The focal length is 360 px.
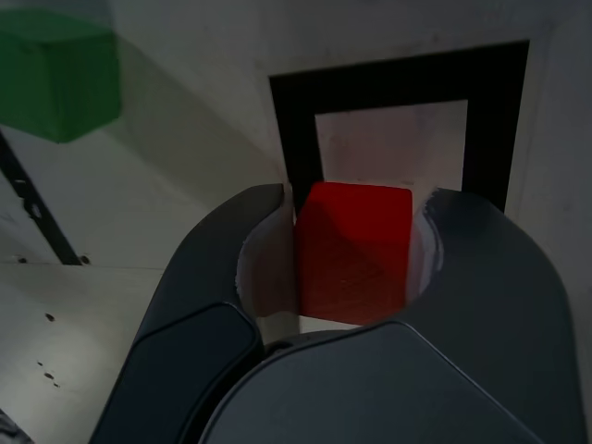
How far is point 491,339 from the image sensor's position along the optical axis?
0.193 feet

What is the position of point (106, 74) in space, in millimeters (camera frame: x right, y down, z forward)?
(-85, -67, 163)

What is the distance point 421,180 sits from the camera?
16.2 cm

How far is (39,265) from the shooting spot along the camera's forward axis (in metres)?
0.28

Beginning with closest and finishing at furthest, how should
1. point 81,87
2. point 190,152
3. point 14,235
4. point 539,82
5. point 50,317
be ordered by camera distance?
point 539,82
point 81,87
point 190,152
point 14,235
point 50,317

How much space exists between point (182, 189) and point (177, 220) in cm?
2.3

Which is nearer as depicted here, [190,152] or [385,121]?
[385,121]

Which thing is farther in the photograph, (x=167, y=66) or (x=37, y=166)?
(x=37, y=166)

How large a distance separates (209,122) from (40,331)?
0.976 ft

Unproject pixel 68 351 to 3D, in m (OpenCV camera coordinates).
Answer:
(-0.215, 0.123, 0.342)

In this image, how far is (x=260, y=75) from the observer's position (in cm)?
15.4

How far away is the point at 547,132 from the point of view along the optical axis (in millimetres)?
138

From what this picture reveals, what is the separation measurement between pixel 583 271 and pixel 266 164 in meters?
0.16

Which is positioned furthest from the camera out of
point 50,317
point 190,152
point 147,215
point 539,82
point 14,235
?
point 50,317

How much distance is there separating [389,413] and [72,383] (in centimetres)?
44.0

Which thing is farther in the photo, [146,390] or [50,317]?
[50,317]

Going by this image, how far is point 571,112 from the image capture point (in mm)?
133

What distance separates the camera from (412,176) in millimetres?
162

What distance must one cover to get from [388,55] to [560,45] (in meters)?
0.06

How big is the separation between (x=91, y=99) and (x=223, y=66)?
0.06m

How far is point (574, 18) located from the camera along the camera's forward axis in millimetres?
118

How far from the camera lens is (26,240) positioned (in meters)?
0.26

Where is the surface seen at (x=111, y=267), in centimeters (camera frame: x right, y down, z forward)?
(-12.8, 3.2, 25.4)
